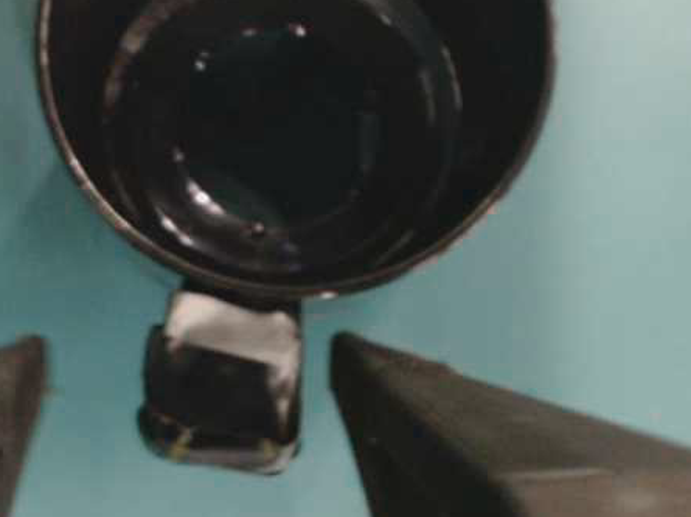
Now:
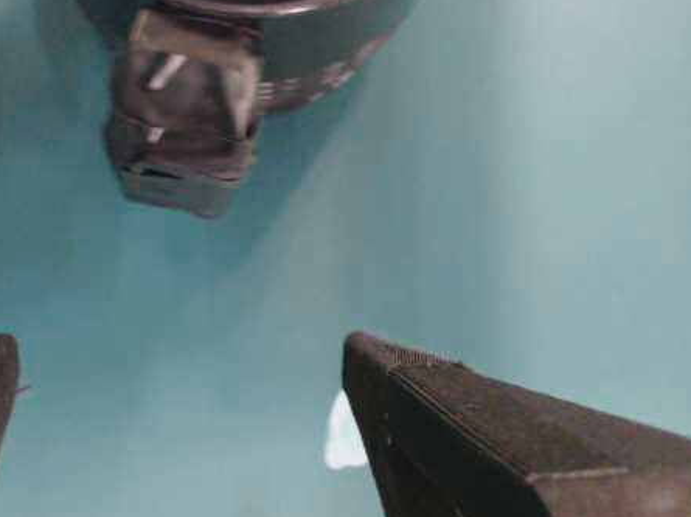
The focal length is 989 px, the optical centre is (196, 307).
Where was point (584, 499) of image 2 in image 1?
on the gripper
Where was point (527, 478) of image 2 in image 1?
on the gripper
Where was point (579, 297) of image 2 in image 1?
hidden
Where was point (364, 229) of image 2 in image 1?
hidden
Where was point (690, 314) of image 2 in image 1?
out of view
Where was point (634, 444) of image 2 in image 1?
on the gripper
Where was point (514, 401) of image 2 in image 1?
on the gripper
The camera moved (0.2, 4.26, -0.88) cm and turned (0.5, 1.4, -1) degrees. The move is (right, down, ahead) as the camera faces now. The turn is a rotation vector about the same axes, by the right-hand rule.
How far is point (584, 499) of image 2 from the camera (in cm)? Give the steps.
In image 1: it moves with the camera, so can't triangulate
Depth by eye ≈ 9.3 cm
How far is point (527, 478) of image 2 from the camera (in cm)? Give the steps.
In image 1: it moves with the camera, so can't triangulate
Depth by eye ≈ 9.9 cm
